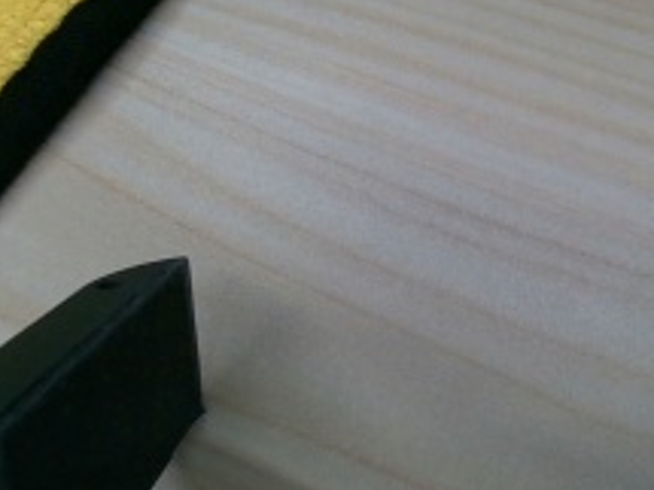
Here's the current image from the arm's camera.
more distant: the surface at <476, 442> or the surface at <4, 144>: The surface at <4, 144>
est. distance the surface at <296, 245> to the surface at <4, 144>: 5.6 cm
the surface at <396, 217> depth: 11.2 cm
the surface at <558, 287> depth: 10.2 cm
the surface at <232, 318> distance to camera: 10.9 cm
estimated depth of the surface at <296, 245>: 11.3 cm
